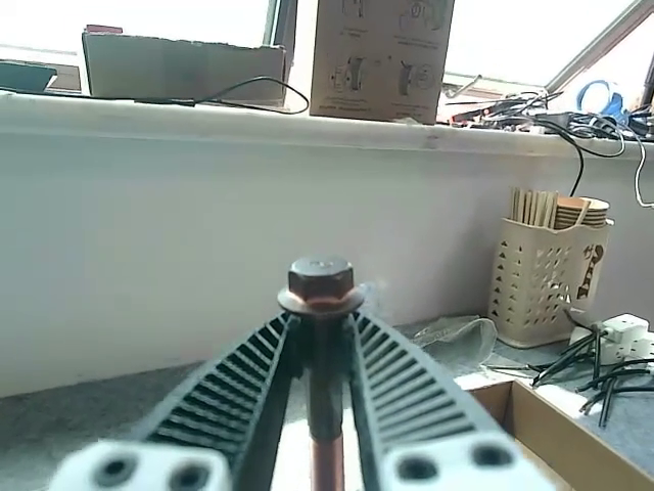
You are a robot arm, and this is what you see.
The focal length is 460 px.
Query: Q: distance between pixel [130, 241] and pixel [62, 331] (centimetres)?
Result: 10.5 cm
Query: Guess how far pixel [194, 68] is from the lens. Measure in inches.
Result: 17.0 in
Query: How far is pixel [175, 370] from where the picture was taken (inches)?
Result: 19.2 in
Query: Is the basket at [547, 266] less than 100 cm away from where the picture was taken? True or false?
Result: true
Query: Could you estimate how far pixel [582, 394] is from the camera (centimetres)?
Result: 49.6 cm
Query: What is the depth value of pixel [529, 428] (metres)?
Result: 0.401 m
